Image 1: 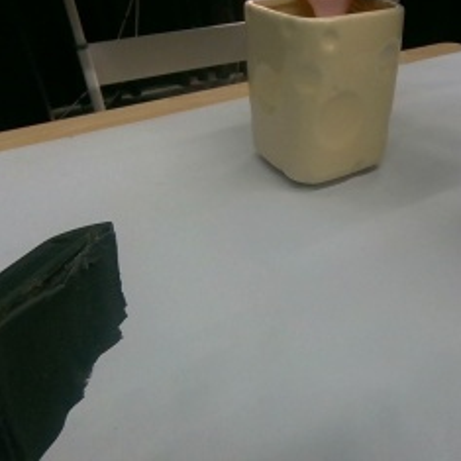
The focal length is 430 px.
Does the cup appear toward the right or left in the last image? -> right
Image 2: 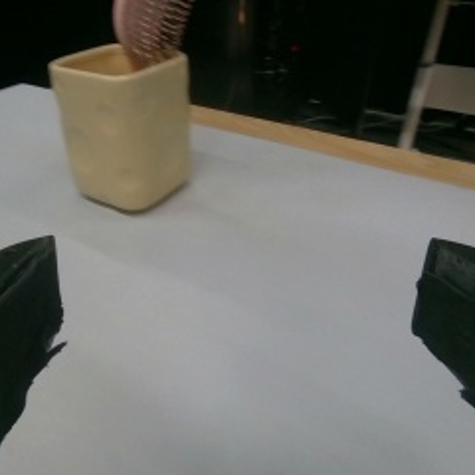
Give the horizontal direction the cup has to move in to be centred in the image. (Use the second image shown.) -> right
